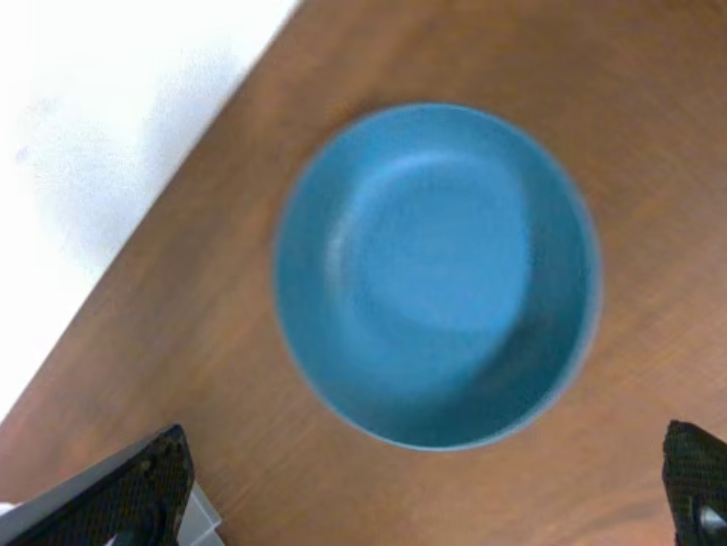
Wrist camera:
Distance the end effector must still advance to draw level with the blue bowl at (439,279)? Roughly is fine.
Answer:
About 23 centimeters, forward only.
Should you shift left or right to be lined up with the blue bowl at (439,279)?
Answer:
Should be right.
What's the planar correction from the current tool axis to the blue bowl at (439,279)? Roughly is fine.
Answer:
It's 1 centimeter to the right and 7 centimeters down in the gripper's frame.
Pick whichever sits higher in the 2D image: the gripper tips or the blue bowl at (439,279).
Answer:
In the 2D image, the blue bowl at (439,279) appears higher than the gripper tips.
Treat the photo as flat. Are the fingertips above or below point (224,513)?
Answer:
In the photo, the fingertips are above point (224,513).
